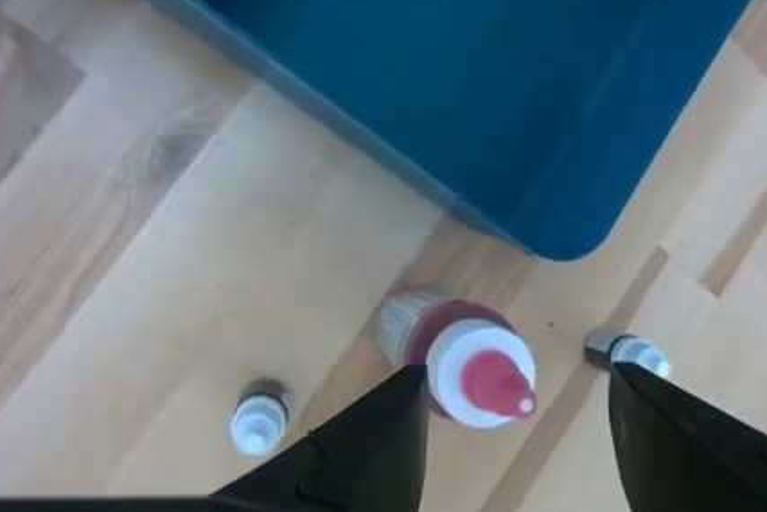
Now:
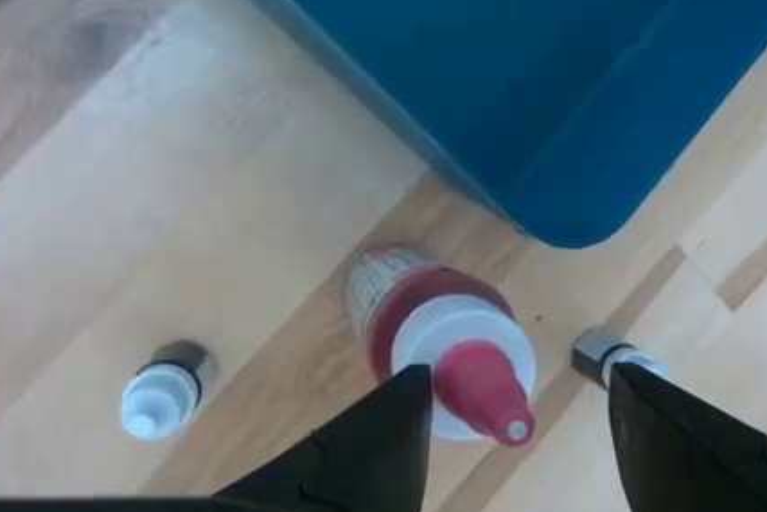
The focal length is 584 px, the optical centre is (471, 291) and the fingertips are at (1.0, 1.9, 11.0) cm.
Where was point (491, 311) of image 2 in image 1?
[498, 330]
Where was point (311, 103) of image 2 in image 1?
[346, 175]
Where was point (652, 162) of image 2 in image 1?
[625, 179]
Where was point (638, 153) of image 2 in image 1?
[609, 179]
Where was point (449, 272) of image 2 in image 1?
[459, 303]
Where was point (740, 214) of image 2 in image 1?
[709, 213]
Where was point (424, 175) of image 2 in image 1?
[441, 219]
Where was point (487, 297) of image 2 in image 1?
[493, 319]
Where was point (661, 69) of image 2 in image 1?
[620, 106]
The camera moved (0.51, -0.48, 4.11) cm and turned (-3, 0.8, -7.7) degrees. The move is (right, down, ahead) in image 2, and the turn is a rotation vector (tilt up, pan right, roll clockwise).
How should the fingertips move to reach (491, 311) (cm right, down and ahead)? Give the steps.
Match in image 1: (498, 330)
Lens distortion: small
Corrected for the turn = (498, 330) rotated by (3, -0.8, 7.7) degrees = (486, 302)
Shift in y = 302 − 311 = -9 px, too small to triangulate
Depth by eye ≈ 11.6 cm
Right of the camera = (x − centre x) × depth / focal length = (491 − 471) × 11.6 / 584 = 0.4 cm
Down from the camera = (y − centre y) × depth / focal length = (311 − 291) × 11.6 / 584 = 0.4 cm
Offset = (right, down, depth) − fingertips = (0.4, 0.4, 11.6) − (1.0, 1.9, 11.0) = (-0.6, -1.5, 0.6) cm
Between the fingers? maybe
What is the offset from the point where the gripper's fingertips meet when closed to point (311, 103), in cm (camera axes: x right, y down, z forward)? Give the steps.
Match in image 1: (346, 175)
Lens distortion: small
Corrected for the turn = (346, 175) rotated by (3, -0.8, 7.7) degrees = (355, 126)
Shift in x = 355 − 311 = 44 px
Pixels from centre = 355 − 471 = -116 px
Depth = (focal length × move right − pixels from centre × move ahead) / shift = (584 × 0.51 − (-116) × 4.11) / 44 = (297.84 − (-476.76)) / 44 = 774.6 / 44 = 17.6 cm
Right of the camera = (x − centre x) × depth / focal length = (311 − 471) × 17.6 / 584 = -4.8 cm
Down from the camera = (y − centre y) × depth / focal length = (103 − 291) × 17.6 / 584 = -5.7 cm
Offset = (right, down, depth) − fingertips = (-4.8, -5.7, 17.6) − (1.0, 1.9, 11.0) = (-5.8, -7.6, 6.6) cm
Between the fingers? no
